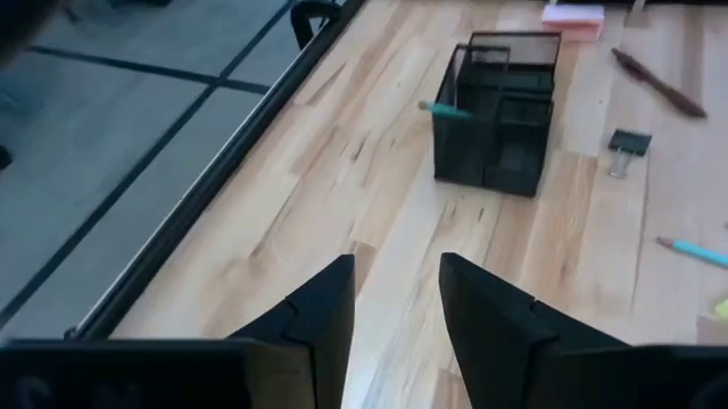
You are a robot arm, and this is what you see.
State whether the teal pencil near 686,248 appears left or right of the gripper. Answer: right
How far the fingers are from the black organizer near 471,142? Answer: around 0.263m
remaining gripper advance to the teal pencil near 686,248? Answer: around 0.189m
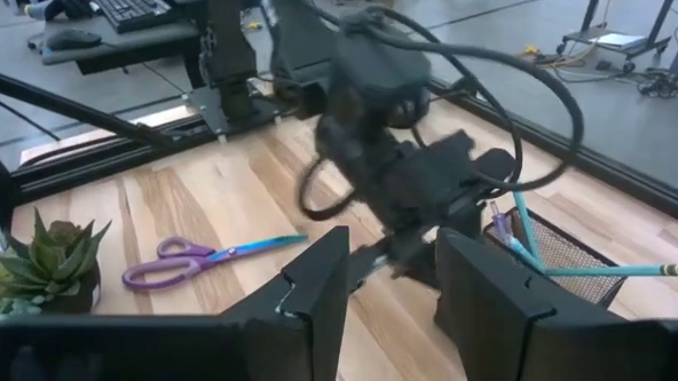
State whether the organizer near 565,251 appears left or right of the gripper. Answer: right
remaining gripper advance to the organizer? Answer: around 0.186m
